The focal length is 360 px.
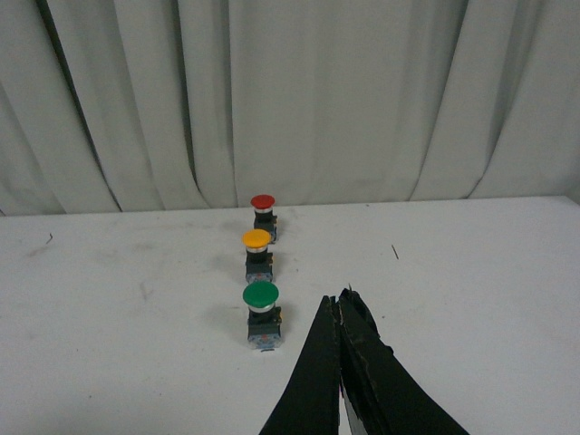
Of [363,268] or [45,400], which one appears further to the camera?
[363,268]

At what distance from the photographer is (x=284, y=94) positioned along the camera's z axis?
566 mm

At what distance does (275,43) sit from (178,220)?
0.352m

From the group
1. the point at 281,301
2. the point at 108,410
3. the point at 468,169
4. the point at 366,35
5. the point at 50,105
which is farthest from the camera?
the point at 468,169

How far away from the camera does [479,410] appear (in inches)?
13.64

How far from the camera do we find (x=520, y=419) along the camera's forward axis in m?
0.339

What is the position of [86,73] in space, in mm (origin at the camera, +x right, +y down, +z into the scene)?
(-305, -221, 533)

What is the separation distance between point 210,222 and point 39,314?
292mm

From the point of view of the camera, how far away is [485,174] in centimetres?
66.3

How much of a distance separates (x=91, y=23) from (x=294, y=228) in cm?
42.9

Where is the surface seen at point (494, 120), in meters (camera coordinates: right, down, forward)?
(0.341, -0.169, 0.600)

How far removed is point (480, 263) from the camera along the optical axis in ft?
1.775

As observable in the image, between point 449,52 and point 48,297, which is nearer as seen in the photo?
point 48,297

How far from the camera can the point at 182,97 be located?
56.9cm

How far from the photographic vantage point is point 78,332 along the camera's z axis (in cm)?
44.5

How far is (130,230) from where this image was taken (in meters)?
0.645

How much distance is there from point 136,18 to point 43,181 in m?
0.361

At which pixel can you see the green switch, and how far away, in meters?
(261, 311), 0.374 meters
